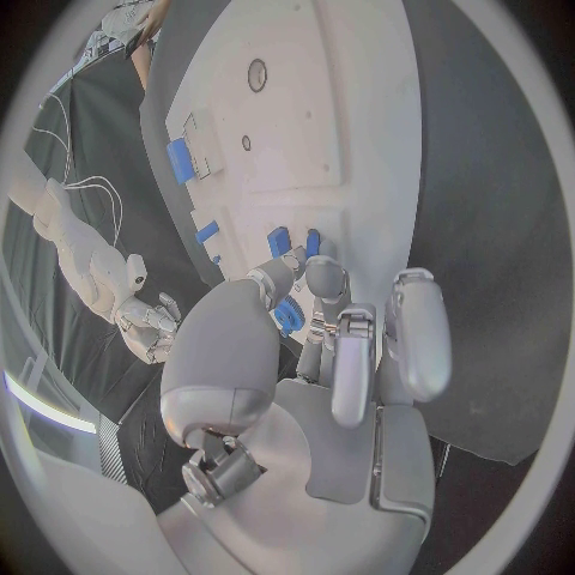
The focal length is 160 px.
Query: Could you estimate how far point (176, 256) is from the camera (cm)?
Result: Maybe 93.8 centimeters.
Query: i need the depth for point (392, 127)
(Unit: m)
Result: 0.063 meters from the camera.
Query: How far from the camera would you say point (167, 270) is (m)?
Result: 0.899 meters, roughly.
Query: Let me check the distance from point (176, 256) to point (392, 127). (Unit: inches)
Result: Straight line: 47.8 inches.
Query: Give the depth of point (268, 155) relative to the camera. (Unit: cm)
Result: I'd estimate 12.0 centimeters.
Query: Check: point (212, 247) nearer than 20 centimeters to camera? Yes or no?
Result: no
